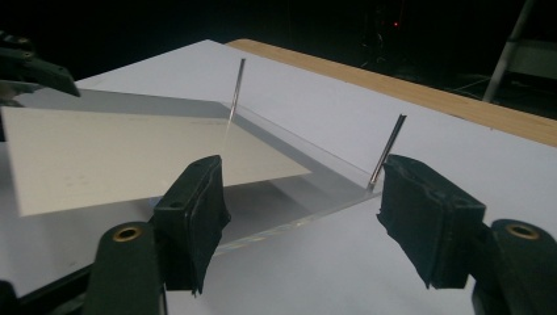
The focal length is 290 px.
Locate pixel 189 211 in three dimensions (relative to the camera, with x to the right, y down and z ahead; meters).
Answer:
(-0.021, 0.013, 0.068)

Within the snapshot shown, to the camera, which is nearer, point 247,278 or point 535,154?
point 247,278

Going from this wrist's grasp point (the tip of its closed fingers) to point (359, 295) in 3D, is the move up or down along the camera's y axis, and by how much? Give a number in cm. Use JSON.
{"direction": "down", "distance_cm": 8.6}

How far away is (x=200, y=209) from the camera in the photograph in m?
0.074

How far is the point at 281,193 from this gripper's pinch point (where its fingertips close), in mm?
155

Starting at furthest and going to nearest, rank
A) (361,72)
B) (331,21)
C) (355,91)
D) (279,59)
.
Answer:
(331,21)
(279,59)
(361,72)
(355,91)

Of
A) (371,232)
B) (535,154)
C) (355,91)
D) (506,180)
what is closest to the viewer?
(371,232)

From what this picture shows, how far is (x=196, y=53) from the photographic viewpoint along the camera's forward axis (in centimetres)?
60.0

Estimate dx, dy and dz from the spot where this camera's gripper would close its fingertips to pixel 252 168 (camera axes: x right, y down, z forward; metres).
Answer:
(-0.028, 0.002, 0.112)

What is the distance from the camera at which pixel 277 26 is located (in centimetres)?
145.5

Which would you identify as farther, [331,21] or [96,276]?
[331,21]

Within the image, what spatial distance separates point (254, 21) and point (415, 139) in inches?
48.33

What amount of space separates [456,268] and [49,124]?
9.24 inches

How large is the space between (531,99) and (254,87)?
1.865 m

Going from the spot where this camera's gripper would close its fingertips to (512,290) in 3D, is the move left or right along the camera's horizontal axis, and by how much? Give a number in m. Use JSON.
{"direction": "right", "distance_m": 0.032}

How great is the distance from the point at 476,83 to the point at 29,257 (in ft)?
7.068

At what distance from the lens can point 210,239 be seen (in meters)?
0.083

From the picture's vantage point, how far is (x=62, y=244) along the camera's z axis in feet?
0.784

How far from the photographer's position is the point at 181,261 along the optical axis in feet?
0.228

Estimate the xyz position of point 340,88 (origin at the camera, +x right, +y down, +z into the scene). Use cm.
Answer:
(9.4, -10.3, 42.6)

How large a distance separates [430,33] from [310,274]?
1.920 metres

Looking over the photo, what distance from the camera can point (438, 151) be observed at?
0.298 meters

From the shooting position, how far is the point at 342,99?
40.2cm

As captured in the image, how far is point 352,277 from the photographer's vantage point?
7.86 inches

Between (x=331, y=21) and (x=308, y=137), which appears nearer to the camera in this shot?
(x=308, y=137)

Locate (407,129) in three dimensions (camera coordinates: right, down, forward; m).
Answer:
(0.153, -0.033, 0.335)

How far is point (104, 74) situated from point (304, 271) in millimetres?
545
